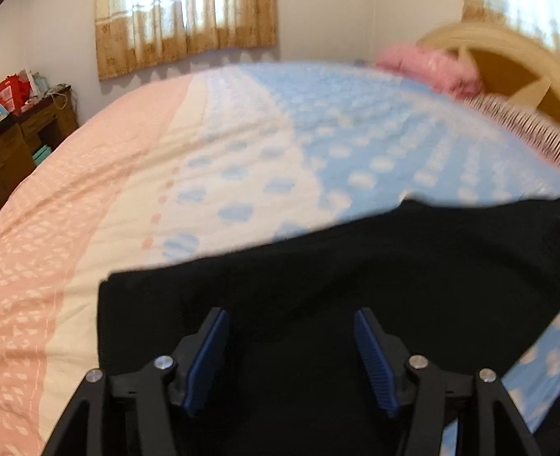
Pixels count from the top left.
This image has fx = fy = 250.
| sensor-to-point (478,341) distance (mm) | 113 |
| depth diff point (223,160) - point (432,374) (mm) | 234 |
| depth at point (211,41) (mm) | 1574 |
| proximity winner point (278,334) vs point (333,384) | point (333,384) |
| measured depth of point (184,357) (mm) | 74 |
